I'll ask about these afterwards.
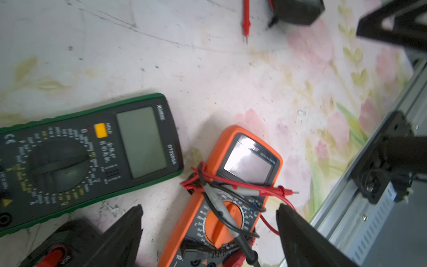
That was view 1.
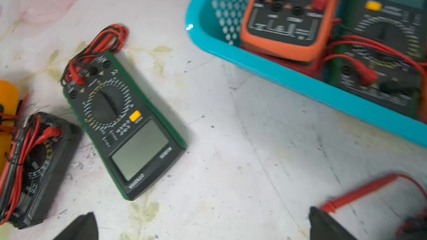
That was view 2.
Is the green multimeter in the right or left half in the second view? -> Left
